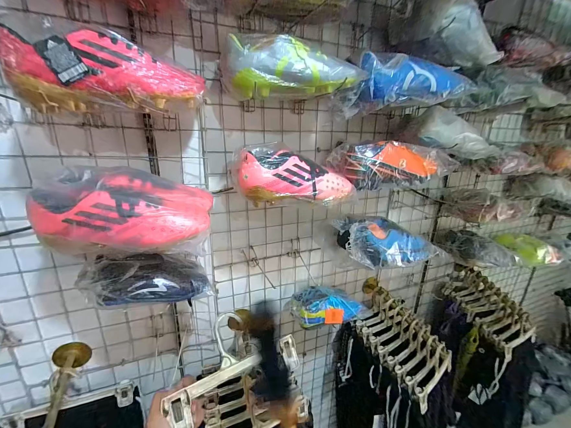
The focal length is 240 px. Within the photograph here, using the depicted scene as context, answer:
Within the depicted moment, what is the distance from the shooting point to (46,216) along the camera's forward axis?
35.9cm

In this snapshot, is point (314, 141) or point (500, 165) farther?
point (500, 165)

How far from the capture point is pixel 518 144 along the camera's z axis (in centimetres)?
96.8

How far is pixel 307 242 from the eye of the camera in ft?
2.486

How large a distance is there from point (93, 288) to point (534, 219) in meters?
1.770

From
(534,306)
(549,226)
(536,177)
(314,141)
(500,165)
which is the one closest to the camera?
(314,141)

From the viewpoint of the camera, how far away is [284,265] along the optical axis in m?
0.756

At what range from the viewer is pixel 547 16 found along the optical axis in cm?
83.2

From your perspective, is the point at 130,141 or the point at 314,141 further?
the point at 314,141

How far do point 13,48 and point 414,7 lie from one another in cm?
70.8

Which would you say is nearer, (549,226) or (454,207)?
(454,207)

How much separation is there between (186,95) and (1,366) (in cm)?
73.6

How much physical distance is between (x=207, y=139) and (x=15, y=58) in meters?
0.304

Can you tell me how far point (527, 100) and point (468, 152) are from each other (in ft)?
0.797

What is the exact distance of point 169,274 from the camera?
0.473 metres

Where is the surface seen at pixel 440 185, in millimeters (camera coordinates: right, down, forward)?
(578, -104, 909)

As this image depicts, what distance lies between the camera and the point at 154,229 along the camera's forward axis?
0.388 m

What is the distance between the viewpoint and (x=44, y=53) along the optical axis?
309mm

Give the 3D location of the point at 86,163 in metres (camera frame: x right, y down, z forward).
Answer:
(-0.406, -0.103, 0.498)

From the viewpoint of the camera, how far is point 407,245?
656 millimetres

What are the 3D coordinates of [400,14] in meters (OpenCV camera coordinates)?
(0.263, -0.457, 0.560)

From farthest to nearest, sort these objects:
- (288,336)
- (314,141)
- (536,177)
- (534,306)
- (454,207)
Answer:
(534,306), (536,177), (454,207), (314,141), (288,336)

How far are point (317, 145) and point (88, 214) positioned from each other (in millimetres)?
532
